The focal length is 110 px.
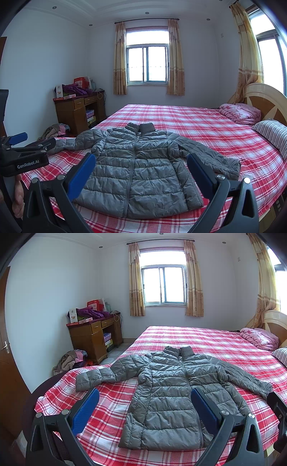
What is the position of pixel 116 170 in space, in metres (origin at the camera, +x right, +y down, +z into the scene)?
(-0.094, 0.198, 0.411)

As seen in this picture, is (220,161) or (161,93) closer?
(220,161)

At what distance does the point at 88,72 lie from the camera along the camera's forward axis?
7.876 ft

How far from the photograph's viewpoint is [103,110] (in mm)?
2506

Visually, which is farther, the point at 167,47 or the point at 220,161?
the point at 167,47

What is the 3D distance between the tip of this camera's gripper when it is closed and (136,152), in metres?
0.404

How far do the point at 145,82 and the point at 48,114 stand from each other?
2091 millimetres

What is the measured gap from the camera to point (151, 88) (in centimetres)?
228.3

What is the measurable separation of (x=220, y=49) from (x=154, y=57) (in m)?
1.583

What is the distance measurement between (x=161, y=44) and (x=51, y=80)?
2365 millimetres

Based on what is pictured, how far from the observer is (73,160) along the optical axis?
0.457 m

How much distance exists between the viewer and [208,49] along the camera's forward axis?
170.3 centimetres

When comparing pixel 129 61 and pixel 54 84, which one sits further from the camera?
pixel 129 61

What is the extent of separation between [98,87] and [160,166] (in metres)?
2.544

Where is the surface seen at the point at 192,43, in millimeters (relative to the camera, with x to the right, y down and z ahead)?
(1149, -1726, 1754)

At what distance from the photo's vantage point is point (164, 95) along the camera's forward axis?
2272 millimetres

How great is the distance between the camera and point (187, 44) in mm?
1791

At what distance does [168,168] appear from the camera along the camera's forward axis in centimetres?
41.4

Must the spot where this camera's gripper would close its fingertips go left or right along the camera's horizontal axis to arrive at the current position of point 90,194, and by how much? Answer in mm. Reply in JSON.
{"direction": "left", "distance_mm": 168}

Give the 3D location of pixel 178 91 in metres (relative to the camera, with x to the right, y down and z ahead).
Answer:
(0.792, -0.620, 2.100)

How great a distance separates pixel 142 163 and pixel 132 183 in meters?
0.114

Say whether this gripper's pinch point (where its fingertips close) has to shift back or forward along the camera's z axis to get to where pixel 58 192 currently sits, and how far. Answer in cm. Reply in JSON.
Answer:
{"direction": "back", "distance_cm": 8.1}

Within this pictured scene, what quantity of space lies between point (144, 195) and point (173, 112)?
1.075 m

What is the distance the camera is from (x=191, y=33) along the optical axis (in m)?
1.668

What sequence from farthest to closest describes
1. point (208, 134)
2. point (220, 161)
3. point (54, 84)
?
point (54, 84) → point (208, 134) → point (220, 161)

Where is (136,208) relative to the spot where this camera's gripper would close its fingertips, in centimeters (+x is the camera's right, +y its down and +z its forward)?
(-1.3, 21.8, 12.3)

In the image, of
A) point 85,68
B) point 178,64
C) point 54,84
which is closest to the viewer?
point 54,84
